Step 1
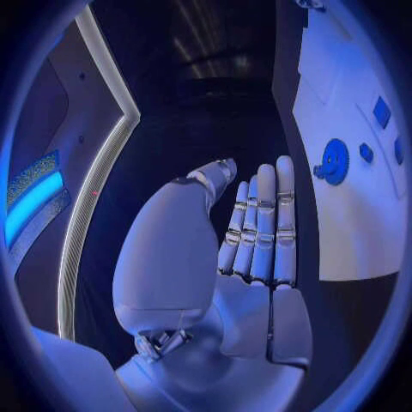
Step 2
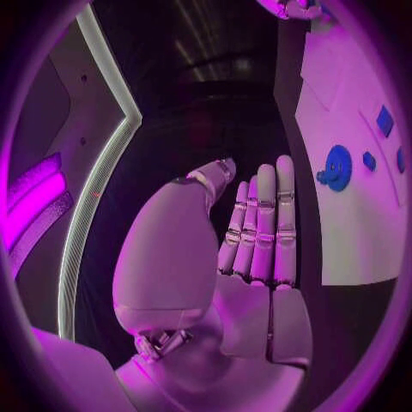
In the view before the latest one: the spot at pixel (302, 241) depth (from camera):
259 mm
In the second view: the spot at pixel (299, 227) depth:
290 mm
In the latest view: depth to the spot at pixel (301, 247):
268 mm
